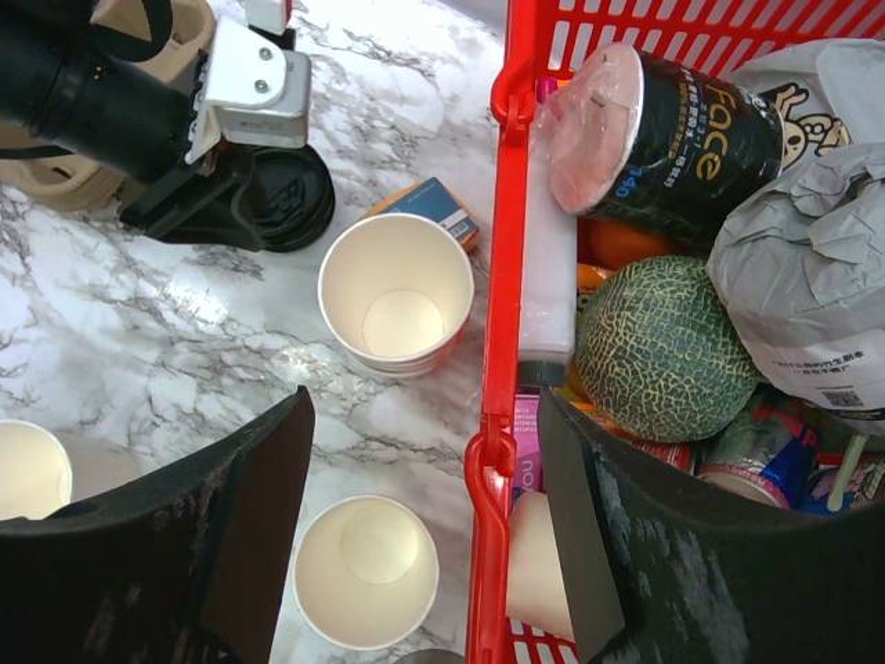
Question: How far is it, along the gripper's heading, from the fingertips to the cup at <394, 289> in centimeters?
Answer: That'd be 21.2 cm.

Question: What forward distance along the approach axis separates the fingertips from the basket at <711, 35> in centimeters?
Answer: Roughly 30.0 cm.

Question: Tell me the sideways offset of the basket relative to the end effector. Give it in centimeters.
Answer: Roughly 18.5 cm to the right.

